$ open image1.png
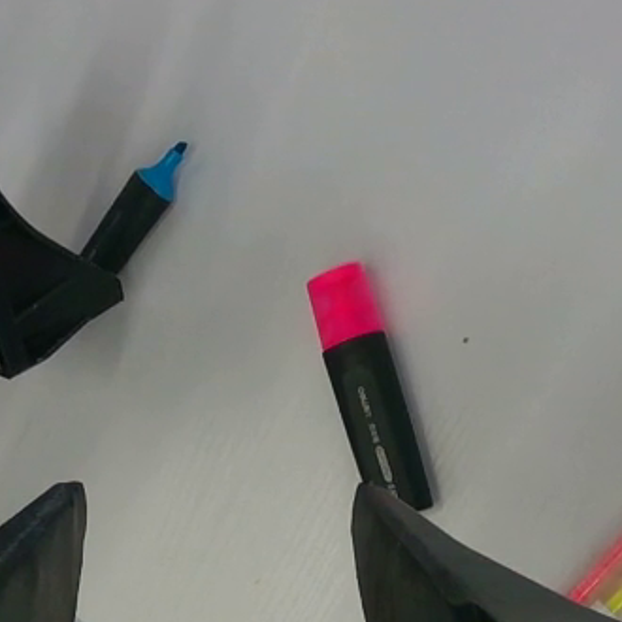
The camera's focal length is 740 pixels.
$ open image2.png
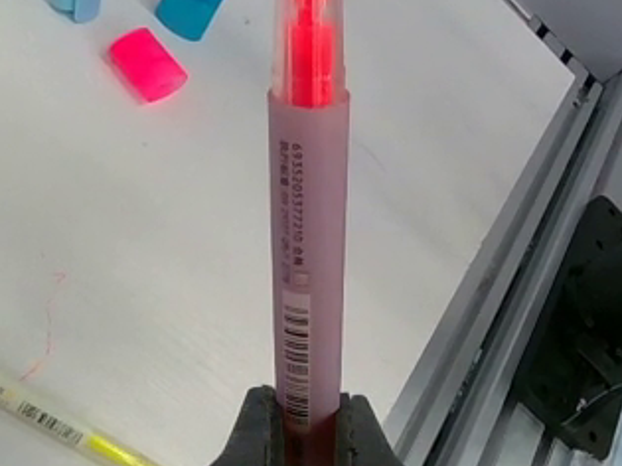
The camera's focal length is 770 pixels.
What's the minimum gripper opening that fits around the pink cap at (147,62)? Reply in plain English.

roughly 2.6cm

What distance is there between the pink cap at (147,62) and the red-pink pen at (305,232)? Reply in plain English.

It's about 28.7cm.

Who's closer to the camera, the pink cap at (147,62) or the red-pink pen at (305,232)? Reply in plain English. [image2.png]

the red-pink pen

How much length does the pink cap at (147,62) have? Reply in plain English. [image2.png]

Somewhere around 3.6cm.

